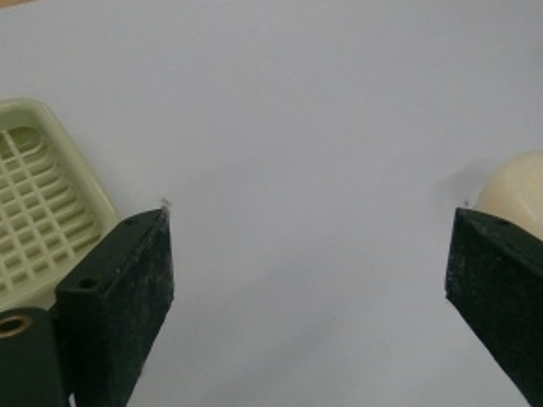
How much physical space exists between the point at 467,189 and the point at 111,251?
0.214m

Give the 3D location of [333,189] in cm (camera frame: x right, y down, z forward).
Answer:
(3.5, -0.8, 23.0)

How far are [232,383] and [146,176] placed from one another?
0.403 ft

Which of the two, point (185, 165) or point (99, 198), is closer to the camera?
point (99, 198)

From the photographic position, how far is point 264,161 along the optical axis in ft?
0.788

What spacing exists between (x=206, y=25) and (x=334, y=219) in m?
0.210

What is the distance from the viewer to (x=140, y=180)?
226mm

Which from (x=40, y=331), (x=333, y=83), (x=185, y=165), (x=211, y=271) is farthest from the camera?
(x=333, y=83)

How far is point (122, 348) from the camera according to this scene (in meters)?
0.072

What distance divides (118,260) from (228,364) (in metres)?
0.108

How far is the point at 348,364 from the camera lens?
16.9cm

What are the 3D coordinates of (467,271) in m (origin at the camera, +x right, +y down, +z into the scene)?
(0.044, 0.015, 0.091)

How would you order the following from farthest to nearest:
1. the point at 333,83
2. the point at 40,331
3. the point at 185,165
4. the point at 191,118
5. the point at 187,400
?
the point at 333,83 > the point at 191,118 > the point at 185,165 > the point at 187,400 > the point at 40,331

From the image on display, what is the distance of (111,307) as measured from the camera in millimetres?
67

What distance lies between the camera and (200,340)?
0.565 ft

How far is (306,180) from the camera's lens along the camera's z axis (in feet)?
0.762

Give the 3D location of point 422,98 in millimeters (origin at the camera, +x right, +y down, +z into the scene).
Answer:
(106, -74, 287)

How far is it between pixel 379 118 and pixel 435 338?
0.486 feet

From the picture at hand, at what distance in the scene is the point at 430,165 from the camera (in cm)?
24.6

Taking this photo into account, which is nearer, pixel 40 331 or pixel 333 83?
pixel 40 331

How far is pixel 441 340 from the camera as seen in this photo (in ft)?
0.585

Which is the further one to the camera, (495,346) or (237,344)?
(237,344)

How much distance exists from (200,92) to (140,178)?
83mm
